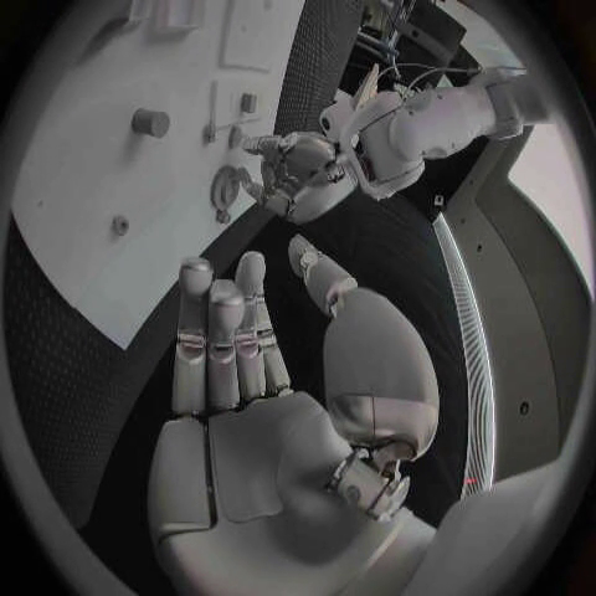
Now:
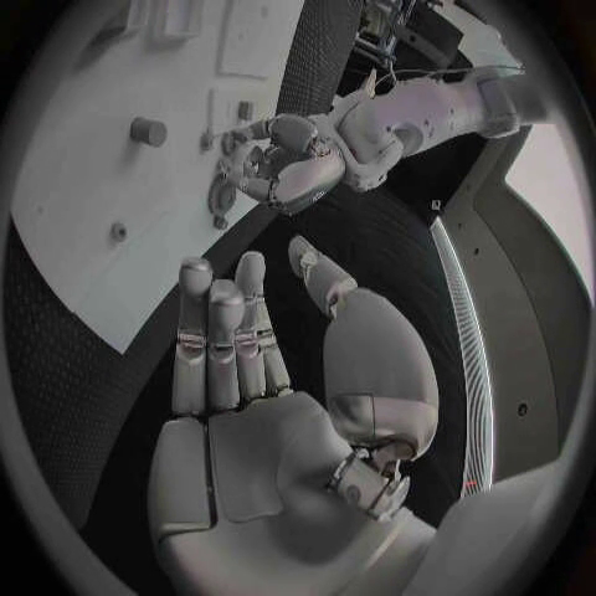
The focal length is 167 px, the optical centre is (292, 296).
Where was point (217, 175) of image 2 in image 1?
[220, 169]
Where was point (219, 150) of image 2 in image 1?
[221, 143]
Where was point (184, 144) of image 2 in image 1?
[186, 136]
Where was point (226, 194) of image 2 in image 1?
[228, 188]
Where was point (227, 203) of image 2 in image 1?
[230, 197]
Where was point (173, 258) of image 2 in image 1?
[175, 254]
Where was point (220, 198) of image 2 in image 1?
[223, 191]
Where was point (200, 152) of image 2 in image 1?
[203, 144]
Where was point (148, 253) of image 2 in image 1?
[150, 248]
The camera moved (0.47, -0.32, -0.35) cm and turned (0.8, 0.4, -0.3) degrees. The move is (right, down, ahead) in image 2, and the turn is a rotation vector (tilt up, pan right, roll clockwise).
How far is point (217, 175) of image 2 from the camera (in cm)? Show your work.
In image 1: (220, 169)
Lens distortion: too large to triangulate
Depth by eye ≈ 20.6 cm
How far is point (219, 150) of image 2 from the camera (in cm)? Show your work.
In image 1: (221, 143)
Lens distortion: too large to triangulate
Depth by eye ≈ 18.2 cm
